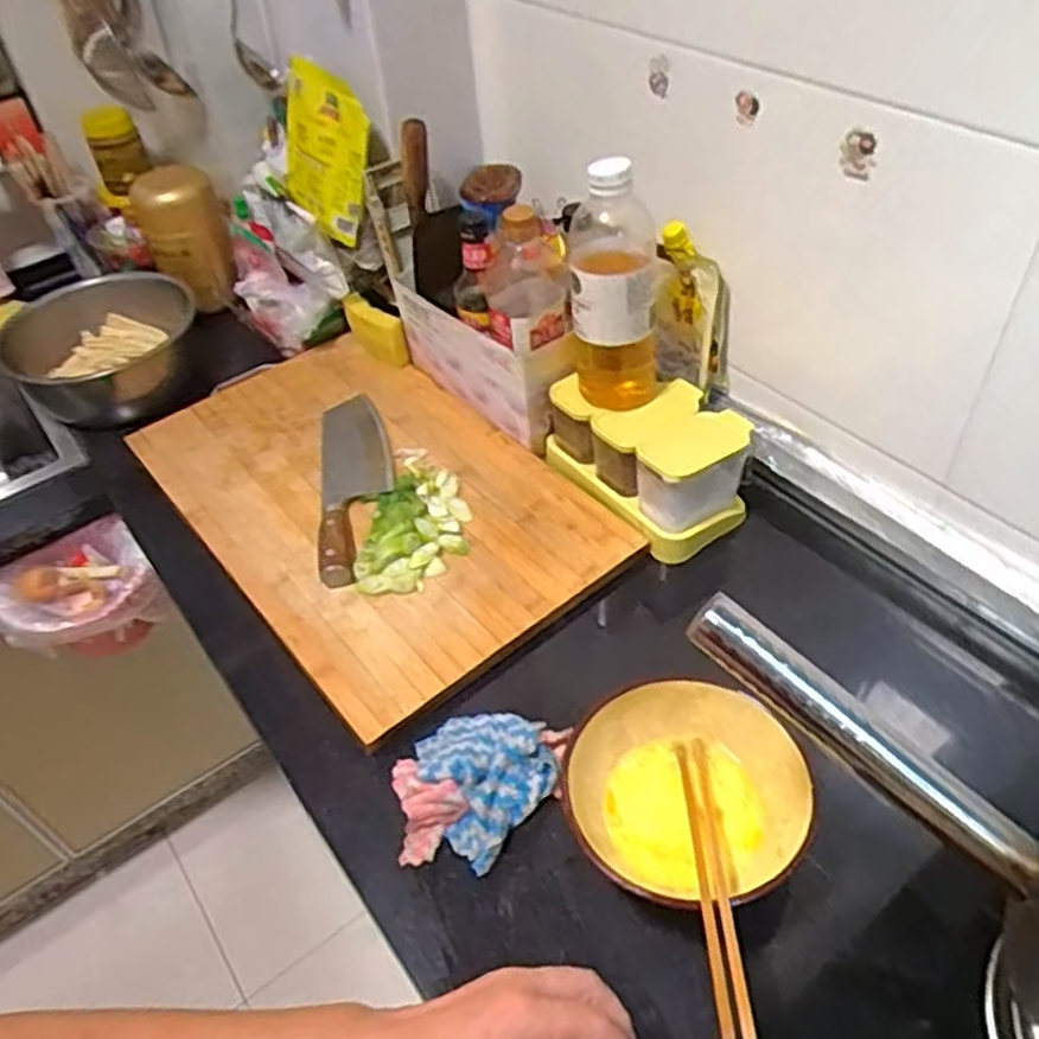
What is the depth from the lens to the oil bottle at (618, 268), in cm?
82.0
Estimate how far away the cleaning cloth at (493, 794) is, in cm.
68.1
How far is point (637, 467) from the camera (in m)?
0.821
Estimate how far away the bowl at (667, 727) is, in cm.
63.0
